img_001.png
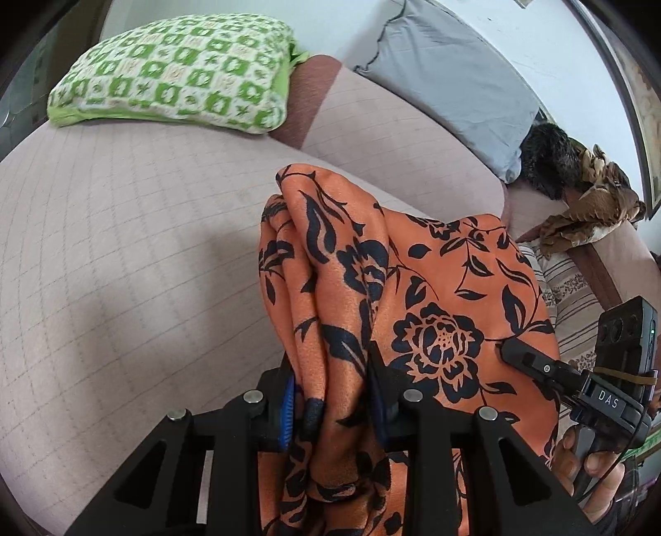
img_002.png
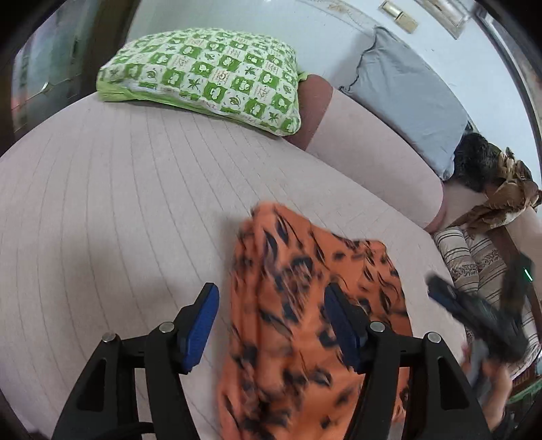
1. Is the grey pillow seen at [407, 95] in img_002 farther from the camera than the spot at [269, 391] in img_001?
Yes
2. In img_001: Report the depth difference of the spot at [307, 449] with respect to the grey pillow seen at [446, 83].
Around -0.413 meters
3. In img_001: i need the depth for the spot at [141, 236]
Around 0.177 meters
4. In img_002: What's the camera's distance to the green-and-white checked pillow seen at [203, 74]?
Around 0.341 meters
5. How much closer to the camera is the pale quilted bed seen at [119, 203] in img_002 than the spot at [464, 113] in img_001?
0.352 meters
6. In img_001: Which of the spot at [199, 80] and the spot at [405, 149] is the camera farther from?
The spot at [405, 149]
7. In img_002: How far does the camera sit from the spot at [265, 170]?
Around 0.369 meters
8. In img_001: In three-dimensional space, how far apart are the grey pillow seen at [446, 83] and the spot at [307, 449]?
Around 0.814 meters
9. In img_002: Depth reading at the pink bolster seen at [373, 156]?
Around 0.556 meters
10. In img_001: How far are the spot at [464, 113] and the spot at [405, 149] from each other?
Around 0.271 meters
